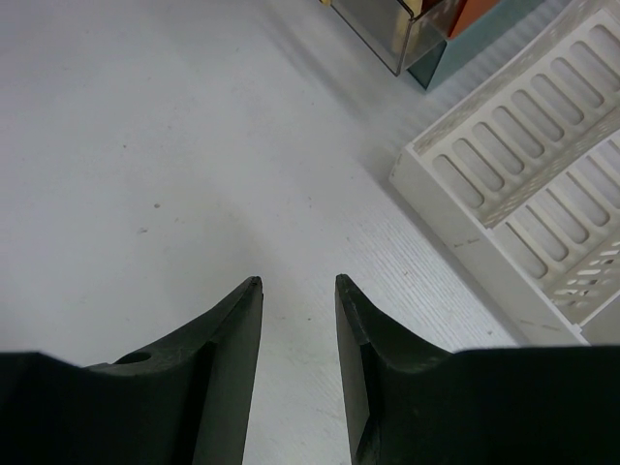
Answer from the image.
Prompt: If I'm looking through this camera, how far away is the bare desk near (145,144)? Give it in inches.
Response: 14.7 inches

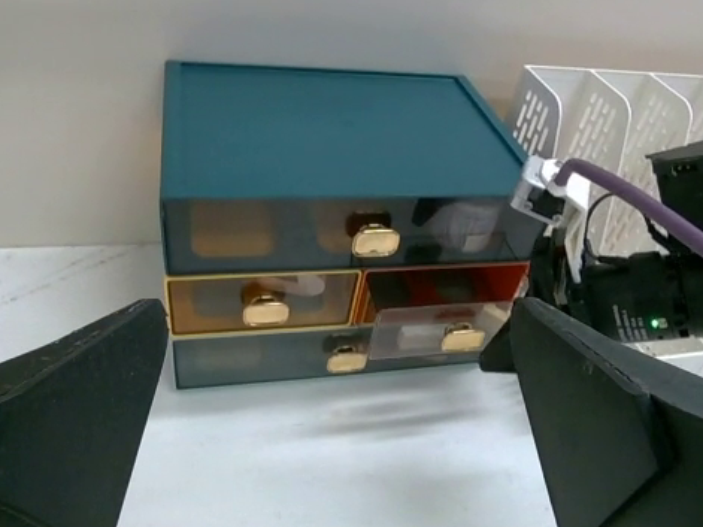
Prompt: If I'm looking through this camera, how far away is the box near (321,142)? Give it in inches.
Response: 19.9 inches

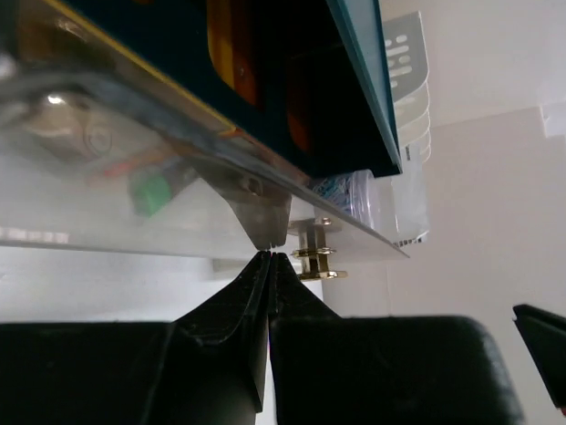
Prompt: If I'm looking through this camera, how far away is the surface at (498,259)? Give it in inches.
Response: 29.7 inches

